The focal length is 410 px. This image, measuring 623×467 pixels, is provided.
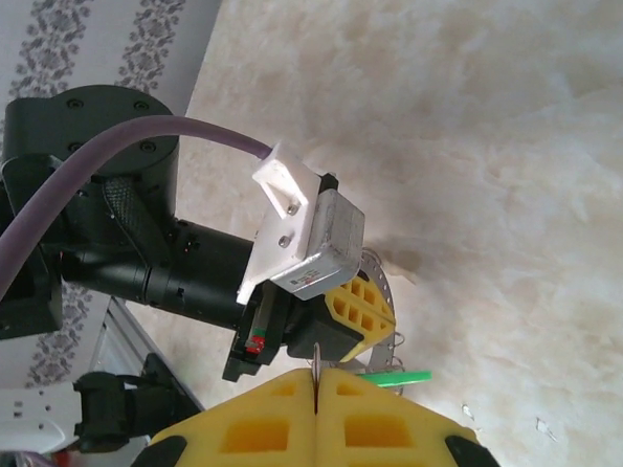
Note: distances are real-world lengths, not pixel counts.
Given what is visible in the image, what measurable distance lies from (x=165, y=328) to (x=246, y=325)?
0.468m

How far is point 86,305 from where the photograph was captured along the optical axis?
2.568 ft

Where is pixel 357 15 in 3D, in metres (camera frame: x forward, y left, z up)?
(0.465, -0.052, 0.248)

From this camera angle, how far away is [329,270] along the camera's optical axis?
18.8 cm

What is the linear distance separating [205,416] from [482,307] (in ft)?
0.934

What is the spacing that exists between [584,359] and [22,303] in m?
0.328

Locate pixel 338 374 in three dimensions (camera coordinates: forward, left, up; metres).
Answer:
(0.086, -0.006, -0.029)

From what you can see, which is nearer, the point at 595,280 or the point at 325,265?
the point at 325,265

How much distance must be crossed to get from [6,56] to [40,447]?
1.757 ft

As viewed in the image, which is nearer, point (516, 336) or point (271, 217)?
point (271, 217)

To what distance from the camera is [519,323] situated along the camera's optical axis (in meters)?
0.292

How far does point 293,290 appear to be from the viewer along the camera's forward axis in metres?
0.199

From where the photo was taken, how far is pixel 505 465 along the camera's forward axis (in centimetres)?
28.2

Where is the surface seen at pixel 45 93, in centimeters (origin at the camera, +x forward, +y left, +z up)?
(64.2, 41.6, 21.8)

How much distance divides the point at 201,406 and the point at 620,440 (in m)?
0.455

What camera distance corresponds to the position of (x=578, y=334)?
0.874ft

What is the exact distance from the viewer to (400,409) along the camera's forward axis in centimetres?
7.1

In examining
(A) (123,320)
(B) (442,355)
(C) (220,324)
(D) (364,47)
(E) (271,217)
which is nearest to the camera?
(E) (271,217)

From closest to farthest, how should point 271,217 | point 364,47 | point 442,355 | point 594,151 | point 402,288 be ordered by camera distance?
point 271,217 < point 594,151 < point 442,355 < point 402,288 < point 364,47

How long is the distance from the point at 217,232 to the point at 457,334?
0.664 ft

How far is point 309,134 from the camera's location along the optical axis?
1.593ft

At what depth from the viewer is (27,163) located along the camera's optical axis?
163 millimetres

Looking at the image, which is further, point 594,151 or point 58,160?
point 594,151
